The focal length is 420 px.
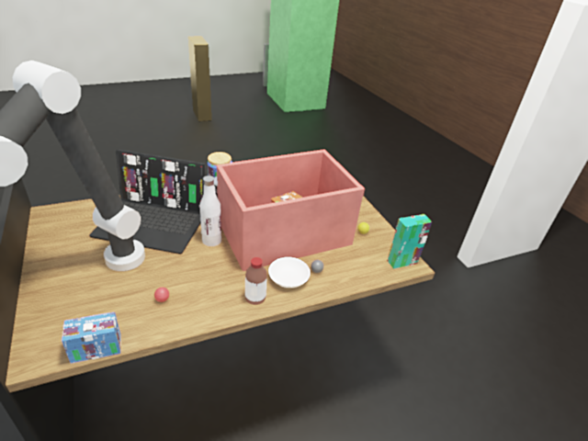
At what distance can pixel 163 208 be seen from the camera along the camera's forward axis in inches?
56.76

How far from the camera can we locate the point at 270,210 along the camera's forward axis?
1.146 metres

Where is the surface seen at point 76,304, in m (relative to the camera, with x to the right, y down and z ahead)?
(-0.570, 0.220, 1.093)

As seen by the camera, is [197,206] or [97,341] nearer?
[97,341]

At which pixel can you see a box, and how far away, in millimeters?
[408,241], 1243 millimeters

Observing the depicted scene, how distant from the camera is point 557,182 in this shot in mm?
2120

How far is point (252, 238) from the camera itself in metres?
1.177

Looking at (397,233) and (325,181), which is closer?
(397,233)

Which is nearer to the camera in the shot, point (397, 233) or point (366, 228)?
point (397, 233)

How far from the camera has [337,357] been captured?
5.745ft

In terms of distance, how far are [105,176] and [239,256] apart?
430 millimetres

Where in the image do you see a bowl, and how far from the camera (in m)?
(288, 272), 1.246 m

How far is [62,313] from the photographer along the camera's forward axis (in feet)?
3.496

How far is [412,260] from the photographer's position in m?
1.306

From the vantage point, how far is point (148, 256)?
1.259 metres

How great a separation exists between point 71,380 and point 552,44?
2.240 meters

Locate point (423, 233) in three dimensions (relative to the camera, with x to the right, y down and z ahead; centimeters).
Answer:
(38.6, 4.0, 124.6)

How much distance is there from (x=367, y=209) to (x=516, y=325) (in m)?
1.037

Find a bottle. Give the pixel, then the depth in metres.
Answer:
[255, 282], 1.087 metres

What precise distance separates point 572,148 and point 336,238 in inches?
56.42
